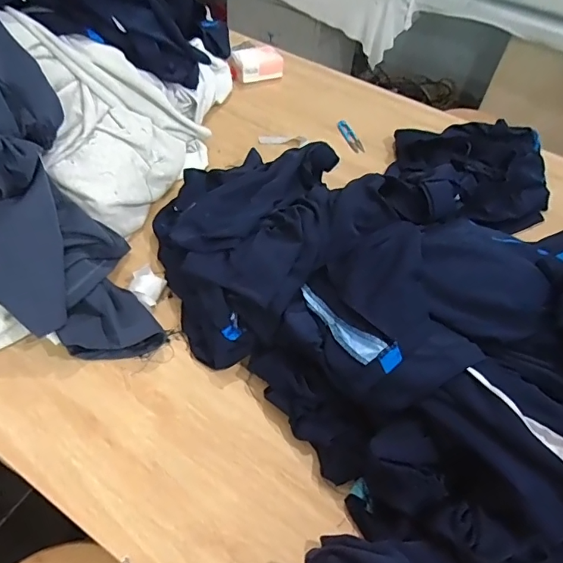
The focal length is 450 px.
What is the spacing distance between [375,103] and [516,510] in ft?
3.280

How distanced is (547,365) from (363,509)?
0.948 ft

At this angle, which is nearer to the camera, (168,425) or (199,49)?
(168,425)

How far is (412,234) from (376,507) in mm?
366

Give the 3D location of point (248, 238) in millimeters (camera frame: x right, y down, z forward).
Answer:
(-52, -68, 712)

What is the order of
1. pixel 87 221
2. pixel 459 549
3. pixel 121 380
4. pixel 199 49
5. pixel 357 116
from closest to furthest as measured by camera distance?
pixel 459 549 < pixel 121 380 < pixel 87 221 < pixel 199 49 < pixel 357 116

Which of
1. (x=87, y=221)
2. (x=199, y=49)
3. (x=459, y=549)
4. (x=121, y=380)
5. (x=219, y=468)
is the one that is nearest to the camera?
(x=459, y=549)

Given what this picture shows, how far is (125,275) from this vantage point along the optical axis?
771 mm

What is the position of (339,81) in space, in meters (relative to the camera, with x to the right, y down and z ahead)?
(0.159, -0.550, 1.250)

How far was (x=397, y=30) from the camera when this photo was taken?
186.8 centimetres

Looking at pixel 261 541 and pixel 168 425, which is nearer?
pixel 261 541

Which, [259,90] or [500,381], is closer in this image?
[500,381]

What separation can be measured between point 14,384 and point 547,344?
713mm

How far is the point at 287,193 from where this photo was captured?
79.9cm

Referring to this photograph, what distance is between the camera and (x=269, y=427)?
62.5cm

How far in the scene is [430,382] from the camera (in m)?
0.542

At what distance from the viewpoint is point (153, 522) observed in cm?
53.8

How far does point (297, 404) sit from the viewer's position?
604mm

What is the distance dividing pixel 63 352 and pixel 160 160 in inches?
16.25

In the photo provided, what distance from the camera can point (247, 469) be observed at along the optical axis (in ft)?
1.937

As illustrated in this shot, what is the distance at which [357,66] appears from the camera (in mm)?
2633

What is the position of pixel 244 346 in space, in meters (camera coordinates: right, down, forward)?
(-0.054, 0.095, 0.670)

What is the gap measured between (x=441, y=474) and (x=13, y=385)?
572mm
